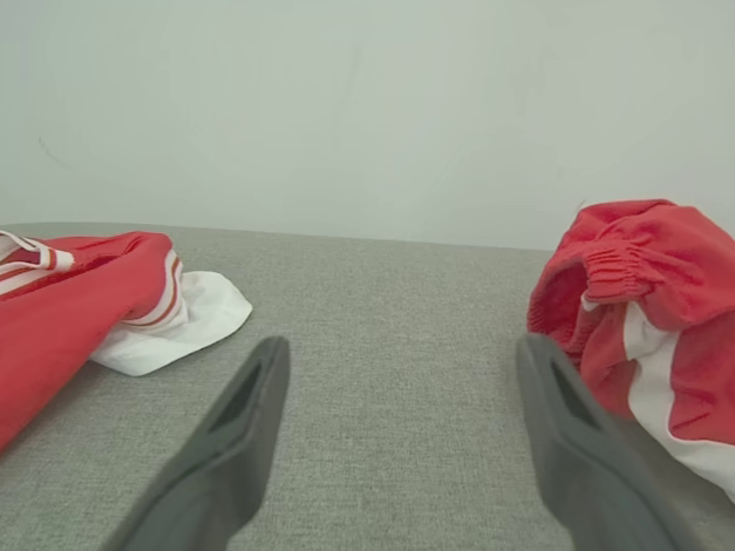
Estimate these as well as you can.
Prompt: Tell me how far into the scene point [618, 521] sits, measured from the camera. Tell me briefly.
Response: Somewhere near 6.6 cm.

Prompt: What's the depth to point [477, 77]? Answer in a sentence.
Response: The camera is 61.1 cm from point [477, 77].

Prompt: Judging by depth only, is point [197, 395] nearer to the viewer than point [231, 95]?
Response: Yep

